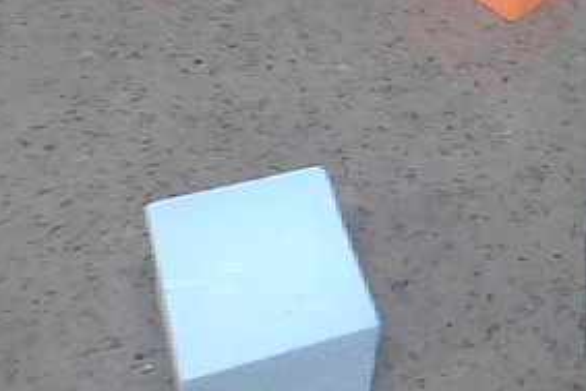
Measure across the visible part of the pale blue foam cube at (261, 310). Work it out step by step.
Actual size ~ 5.9 cm
Opposite edges: (167, 331), (365, 287)
Size in pixels = sqrt((365 - 167)**2 + (331 - 287)**2) = 203 px
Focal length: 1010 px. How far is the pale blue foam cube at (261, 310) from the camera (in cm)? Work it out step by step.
Depth = focal length * actual size / size in pixels = 1010 * 5.9 / 203 = 29.4 cm
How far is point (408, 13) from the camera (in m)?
0.464
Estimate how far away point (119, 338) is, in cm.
35.3
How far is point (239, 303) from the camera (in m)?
0.300
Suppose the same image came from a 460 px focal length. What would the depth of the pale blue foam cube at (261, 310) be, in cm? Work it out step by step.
Depth = focal length * actual size / size in pixels = 460 * 5.9 / 203 = 13.4 cm
